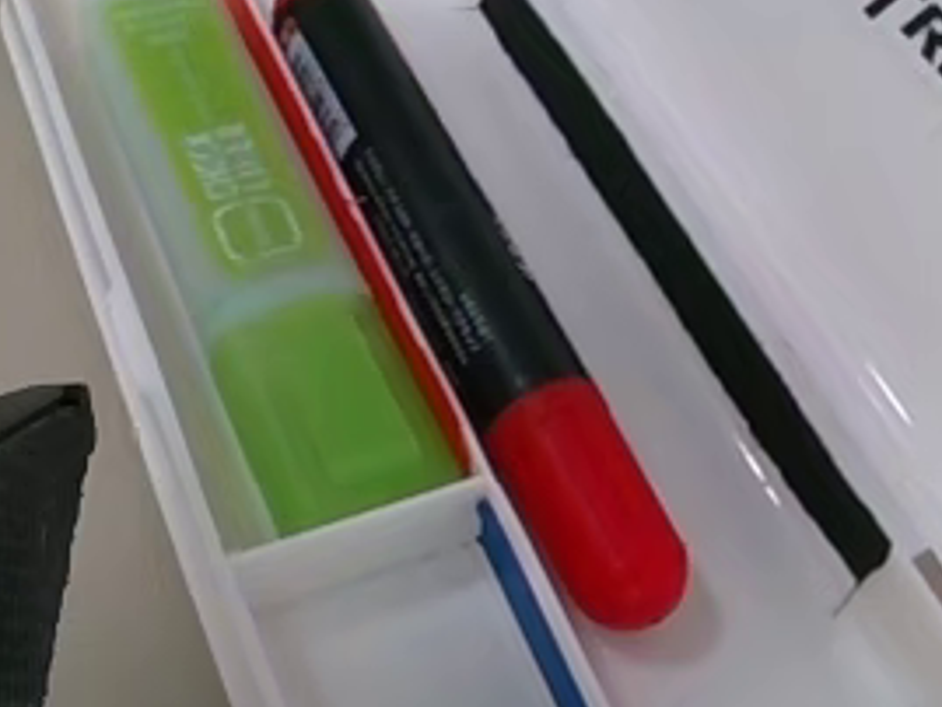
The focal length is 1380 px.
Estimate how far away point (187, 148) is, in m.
0.21
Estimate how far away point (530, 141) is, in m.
0.24
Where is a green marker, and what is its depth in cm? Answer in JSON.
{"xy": [330, 421], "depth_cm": 18.3}
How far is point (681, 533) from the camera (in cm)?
19.7
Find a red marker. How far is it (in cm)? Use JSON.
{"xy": [551, 435], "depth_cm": 18.5}
